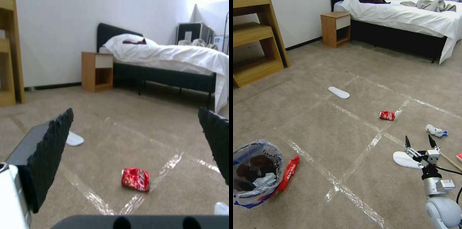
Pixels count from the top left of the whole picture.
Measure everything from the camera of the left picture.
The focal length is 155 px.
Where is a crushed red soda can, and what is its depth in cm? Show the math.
Location: (135, 178)
Endpoints: (121, 175), (150, 182)
Apparent span = √((150 − 121)² + (182 − 175)²) = 30 px
Actual span ≈ 13.0 cm
Depth = focal length × actual span ÷ apparent span = 155 × 13.0 ÷ 30 = 67.2 cm
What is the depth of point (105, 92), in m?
2.356
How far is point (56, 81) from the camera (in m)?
2.366
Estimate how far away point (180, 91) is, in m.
2.680
